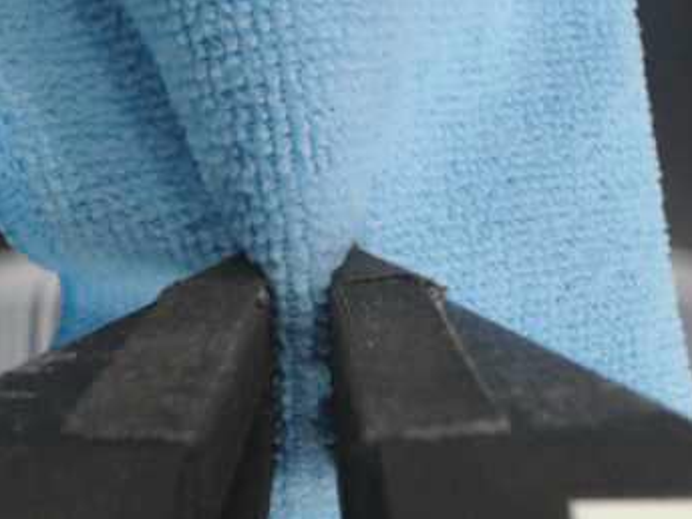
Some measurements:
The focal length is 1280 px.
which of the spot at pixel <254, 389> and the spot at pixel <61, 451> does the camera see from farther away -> spot at pixel <254, 389>
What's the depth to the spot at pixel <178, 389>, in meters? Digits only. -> 0.105
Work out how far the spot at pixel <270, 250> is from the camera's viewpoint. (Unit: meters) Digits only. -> 0.139
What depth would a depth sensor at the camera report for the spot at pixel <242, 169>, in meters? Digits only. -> 0.137
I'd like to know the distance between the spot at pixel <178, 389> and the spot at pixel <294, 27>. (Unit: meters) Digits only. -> 0.047
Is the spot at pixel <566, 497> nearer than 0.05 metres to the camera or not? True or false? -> false
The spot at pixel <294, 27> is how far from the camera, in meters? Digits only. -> 0.135
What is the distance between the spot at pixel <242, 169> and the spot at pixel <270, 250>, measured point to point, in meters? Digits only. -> 0.009
